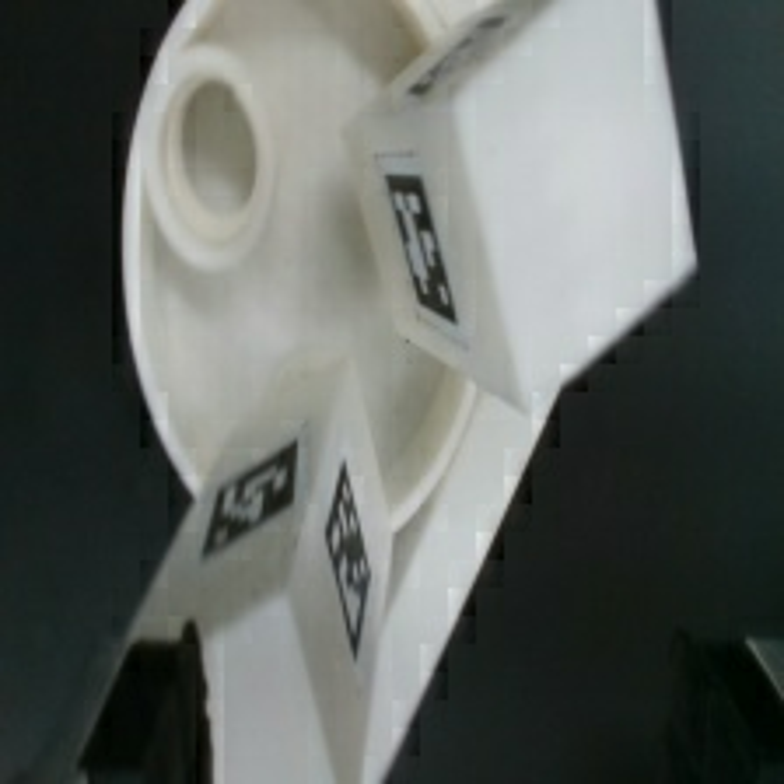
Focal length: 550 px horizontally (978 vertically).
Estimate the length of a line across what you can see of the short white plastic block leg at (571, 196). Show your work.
True size ~ 7.2 cm
Edges: (374, 231), (680, 177)
Size in pixels = sqrt((680 - 374)**2 + (231 - 177)**2) = 311 px
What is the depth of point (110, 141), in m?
0.165
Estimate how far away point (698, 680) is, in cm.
7.7
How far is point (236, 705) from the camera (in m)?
0.098
